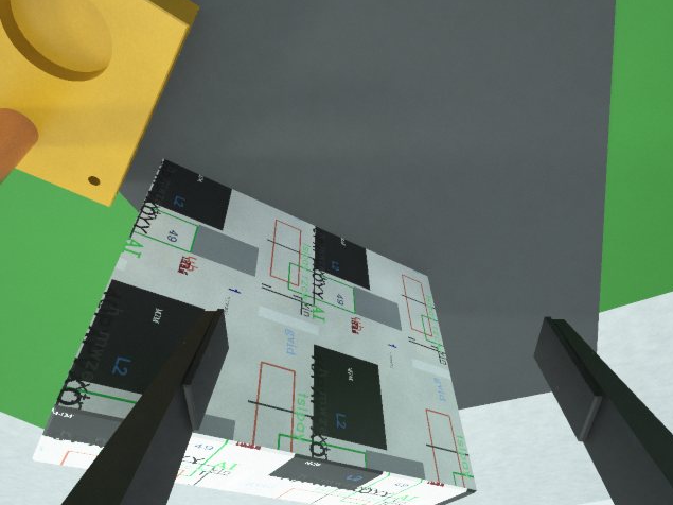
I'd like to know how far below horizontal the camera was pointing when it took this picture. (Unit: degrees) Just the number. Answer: 45
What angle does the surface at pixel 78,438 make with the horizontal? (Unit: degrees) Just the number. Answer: 0
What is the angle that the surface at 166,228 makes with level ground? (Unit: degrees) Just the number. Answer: 90
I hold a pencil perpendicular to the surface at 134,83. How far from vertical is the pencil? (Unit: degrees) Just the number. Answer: 0
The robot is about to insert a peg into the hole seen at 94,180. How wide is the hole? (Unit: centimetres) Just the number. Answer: 0.4
